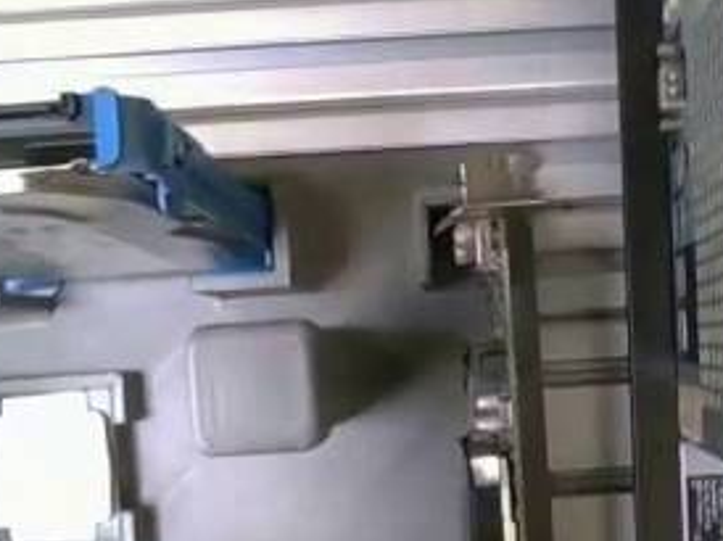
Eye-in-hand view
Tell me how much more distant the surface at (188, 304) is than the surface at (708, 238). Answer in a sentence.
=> The surface at (188, 304) is 8.7 centimetres farther back.
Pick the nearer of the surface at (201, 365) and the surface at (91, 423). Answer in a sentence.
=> The surface at (201, 365) is closer.
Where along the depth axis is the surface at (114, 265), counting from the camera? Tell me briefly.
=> Around 35.1 centimetres.
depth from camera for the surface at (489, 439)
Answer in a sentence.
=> I'd say 29.5 centimetres.
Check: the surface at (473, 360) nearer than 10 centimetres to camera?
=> No.
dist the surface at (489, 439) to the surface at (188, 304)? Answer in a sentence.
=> I get 13.2 centimetres.
